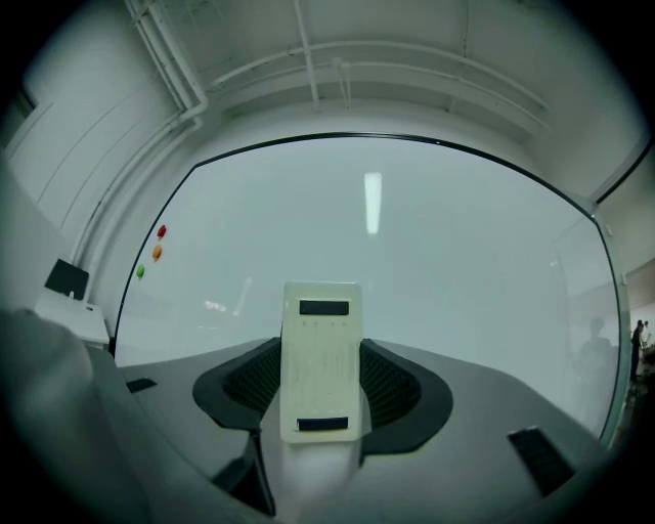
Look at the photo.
**how far between the surface at (431, 266) and the surface at (406, 328)**
5.8 centimetres

**Can you tell if the surface at (202, 244) is more than 10 centimetres away from the camera? Reply YES or NO.**
YES

**depth of the surface at (431, 266)**
12.1 centimetres

